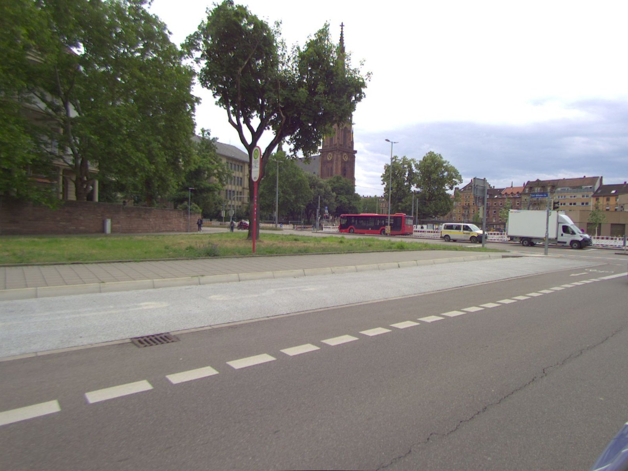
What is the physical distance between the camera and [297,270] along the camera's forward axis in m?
10.7

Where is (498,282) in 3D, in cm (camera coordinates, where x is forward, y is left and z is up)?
(1080, -519, -127)

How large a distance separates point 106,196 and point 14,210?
44.1 meters

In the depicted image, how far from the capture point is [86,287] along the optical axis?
7.64m

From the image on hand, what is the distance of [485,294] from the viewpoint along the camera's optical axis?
8936 millimetres

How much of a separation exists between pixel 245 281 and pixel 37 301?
4.11m

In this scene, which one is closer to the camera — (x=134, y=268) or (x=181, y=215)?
(x=134, y=268)

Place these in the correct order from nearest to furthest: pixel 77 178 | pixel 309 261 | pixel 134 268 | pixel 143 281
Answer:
pixel 143 281
pixel 134 268
pixel 309 261
pixel 77 178

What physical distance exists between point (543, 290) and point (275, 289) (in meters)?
6.64

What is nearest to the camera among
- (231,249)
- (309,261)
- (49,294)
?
(49,294)

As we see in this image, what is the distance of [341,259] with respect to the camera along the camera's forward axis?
43.7 ft

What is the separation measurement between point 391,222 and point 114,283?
49.8 meters

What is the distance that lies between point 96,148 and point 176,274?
21.8 m

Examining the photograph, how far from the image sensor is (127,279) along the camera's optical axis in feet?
27.2

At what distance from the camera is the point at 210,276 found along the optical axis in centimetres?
918

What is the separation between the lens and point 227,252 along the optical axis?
1289cm

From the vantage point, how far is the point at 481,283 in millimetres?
10591

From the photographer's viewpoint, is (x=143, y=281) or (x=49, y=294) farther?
(x=143, y=281)

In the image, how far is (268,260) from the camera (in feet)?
39.9

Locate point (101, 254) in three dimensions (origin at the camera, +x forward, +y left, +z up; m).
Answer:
(11.31, 6.06, -0.53)

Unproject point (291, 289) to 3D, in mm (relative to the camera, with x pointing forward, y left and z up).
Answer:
(8786, 487, -1174)

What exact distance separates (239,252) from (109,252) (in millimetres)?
3829

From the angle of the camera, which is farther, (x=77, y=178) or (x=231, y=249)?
(x=77, y=178)
